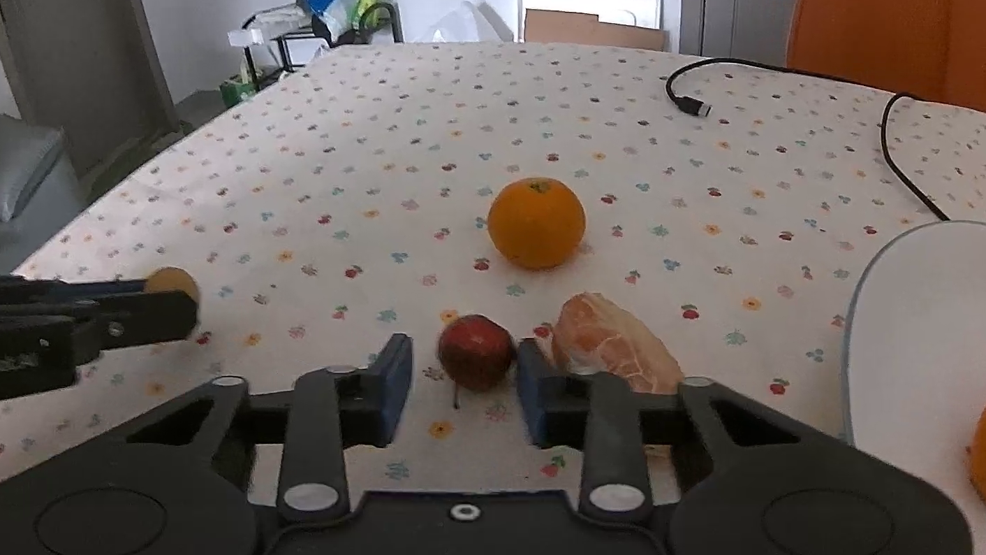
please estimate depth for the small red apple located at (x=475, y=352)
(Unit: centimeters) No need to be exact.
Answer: The small red apple located at (x=475, y=352) sits about 16 centimeters away.
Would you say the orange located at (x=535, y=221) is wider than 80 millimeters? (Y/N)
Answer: N.
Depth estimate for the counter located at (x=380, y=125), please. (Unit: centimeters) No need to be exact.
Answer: Its depth is about 35 centimeters.
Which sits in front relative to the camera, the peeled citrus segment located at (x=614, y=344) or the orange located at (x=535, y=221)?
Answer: The peeled citrus segment is closer to the camera.
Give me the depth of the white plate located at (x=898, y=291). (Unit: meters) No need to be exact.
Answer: Its depth is about 0.13 meters.
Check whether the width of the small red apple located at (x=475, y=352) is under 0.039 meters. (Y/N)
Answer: Y.
